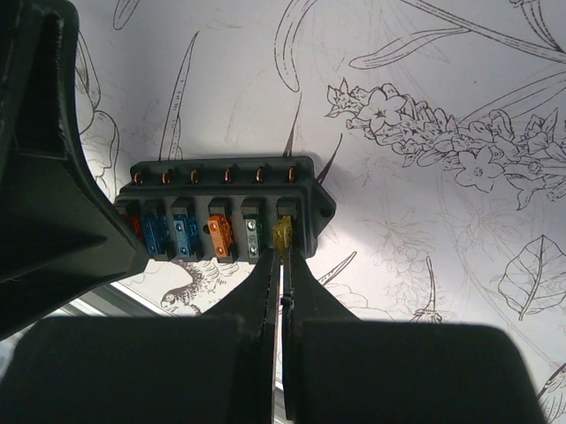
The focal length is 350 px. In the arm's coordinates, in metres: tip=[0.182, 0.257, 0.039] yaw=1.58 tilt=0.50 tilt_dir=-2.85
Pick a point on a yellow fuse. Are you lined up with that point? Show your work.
Yellow fuse: pixel (281, 230)
Going straight down, the gripper lands at: (286, 220)
Error right in the picture ≈ 0.003 m
Error up in the picture ≈ 0.012 m, after correcting for the viewing angle (in raw pixels, the point is below the landing spot)
Picture right, in the arm's axes = (cos(yaw), sin(yaw)) = (cos(1.58), sin(1.58)) = (-0.009, 1.000)
Picture up, in the arm's axes = (-sin(yaw), cos(yaw)) = (-1.000, -0.009)
Move = error right × picture right + error up × picture up = 0.003 × (-0.009, 1.000) + 0.012 × (-1.000, -0.009) = (-0.012, 0.003) m
Target = tip + move = (0.182, 0.257) + (-0.012, 0.003) = (0.170, 0.260) m
Distance to move = √((-0.012)² + 0.003²) = 0.012 m
Lined up (within 0.02 m)? 0.012 < 0.02, so yes
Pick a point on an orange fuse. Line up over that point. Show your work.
Orange fuse: pixel (218, 225)
Going straight down, the gripper lands at: (286, 220)
Error right in the picture ≈ -0.024 m
Error up in the picture ≈ 0.011 m
Picture right, in the arm's axes = (cos(yaw), sin(yaw)) = (cos(1.58), sin(1.58)) = (-0.009, 1.000)
Picture up, in the arm's axes = (-sin(yaw), cos(yaw)) = (-1.000, -0.009)
Move = error right × picture right + error up × picture up = -0.024 × (-0.009, 1.000) + 0.011 × (-1.000, -0.009) = (-0.011, -0.024) m
Target = tip + move = (0.182, 0.257) + (-0.011, -0.024) = (0.171, 0.233) m
Distance to move = √((-0.011)² + (-0.024)²) = 0.026 m
Lined up already (within 0.02 m)? 0.026 ≥ 0.02, so no
